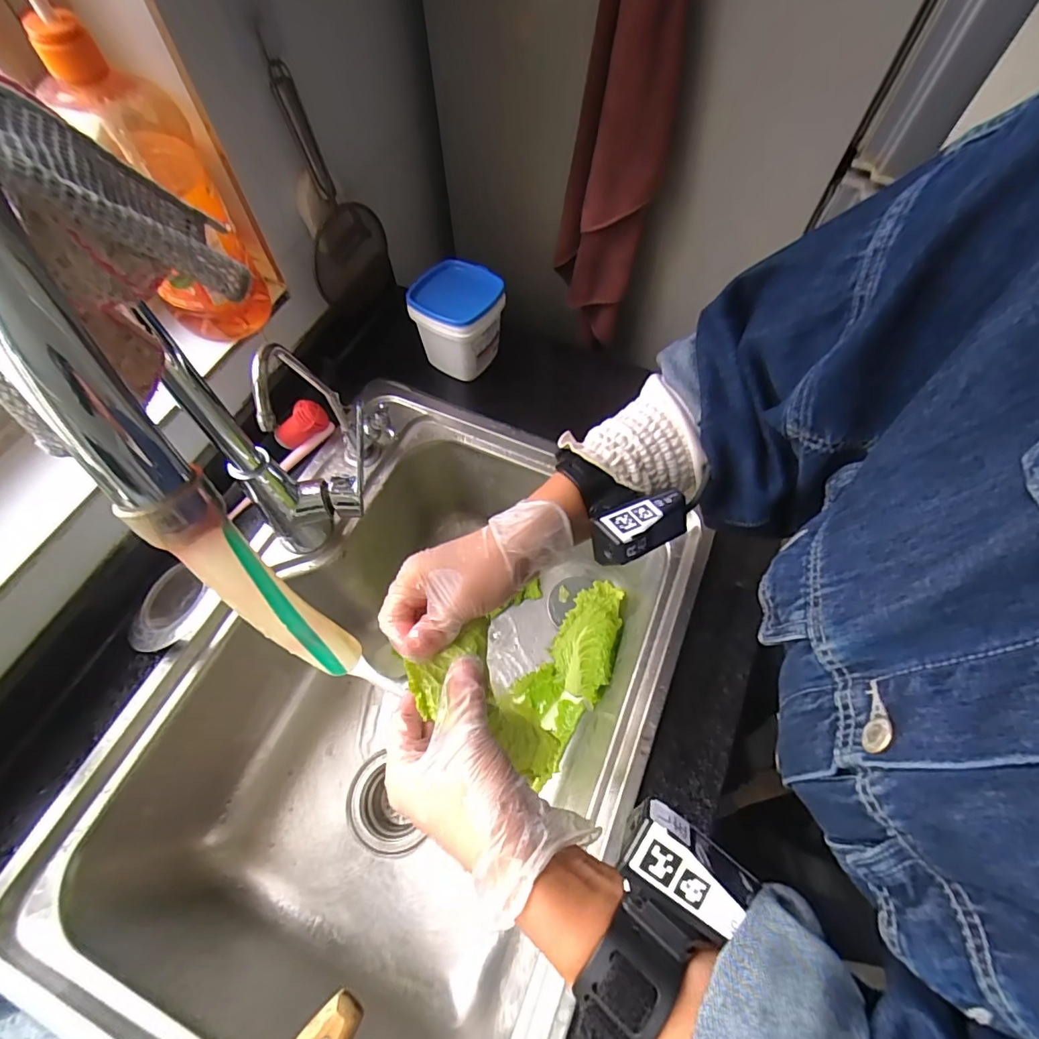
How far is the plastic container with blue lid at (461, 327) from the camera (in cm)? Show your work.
Edge pixels: (457, 259), (458, 380)
Actual span ≈ 14.4 cm
Span in the image = sqrt((458 - 457)^2 + (380 - 259)^2) = 121 px
Focal length ≈ 500 px
Distance = focal length * actual span / span in the image = 500 * 14.4 / 121 = 59.5 cm
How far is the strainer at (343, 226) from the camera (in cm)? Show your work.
Edge pixels: (278, 58), (336, 306)
Actual span ≈ 27.1 cm
Span in the image = sqrt((336 - 278)^2 + (306 - 58)^2) = 255 px
Distance = focal length * actual span / span in the image = 500 * 27.1 / 255 = 53.1 cm
